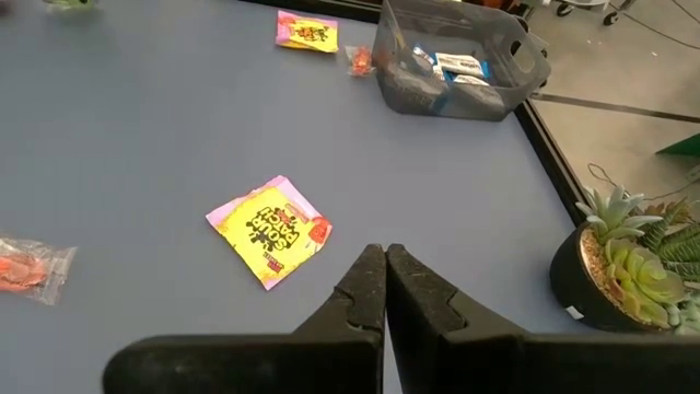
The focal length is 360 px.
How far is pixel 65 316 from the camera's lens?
223 millimetres

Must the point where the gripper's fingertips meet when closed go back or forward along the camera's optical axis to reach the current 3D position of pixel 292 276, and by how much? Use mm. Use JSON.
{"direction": "forward", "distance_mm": 169}

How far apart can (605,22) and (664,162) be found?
177.7cm

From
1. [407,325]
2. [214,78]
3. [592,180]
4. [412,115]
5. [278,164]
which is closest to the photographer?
[407,325]

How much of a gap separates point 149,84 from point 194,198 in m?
0.143

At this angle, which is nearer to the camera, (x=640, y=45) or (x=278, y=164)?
(x=278, y=164)

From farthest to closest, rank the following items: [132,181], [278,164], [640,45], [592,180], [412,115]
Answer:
[640,45]
[592,180]
[412,115]
[278,164]
[132,181]

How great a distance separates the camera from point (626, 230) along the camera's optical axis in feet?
0.926

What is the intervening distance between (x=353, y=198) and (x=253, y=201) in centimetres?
9.3

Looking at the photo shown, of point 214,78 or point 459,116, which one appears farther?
point 459,116

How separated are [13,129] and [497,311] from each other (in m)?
0.431

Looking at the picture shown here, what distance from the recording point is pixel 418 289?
75mm

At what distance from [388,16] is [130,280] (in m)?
0.372

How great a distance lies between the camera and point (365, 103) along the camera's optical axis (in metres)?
0.418

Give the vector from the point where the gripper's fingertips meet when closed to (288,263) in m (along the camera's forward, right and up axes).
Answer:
(0.171, -0.061, -0.032)

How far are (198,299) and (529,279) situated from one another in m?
0.294

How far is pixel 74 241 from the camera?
250mm

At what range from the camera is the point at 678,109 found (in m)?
2.584

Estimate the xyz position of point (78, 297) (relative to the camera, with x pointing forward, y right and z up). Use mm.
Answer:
(231, -181, -65)

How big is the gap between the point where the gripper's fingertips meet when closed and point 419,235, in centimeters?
23.0

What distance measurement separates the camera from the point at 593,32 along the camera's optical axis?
118.39 inches

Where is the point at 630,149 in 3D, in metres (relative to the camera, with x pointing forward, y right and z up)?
(2.118, 1.685, 0.302)

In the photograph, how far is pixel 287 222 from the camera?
29.6 centimetres

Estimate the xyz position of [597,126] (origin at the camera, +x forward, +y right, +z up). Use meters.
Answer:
(2.167, 1.519, 0.450)

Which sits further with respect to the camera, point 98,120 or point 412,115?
point 412,115

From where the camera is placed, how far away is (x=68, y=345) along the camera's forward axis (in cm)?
21.6

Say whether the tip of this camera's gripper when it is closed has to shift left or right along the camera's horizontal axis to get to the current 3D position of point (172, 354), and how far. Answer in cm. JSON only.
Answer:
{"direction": "left", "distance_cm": 2.8}
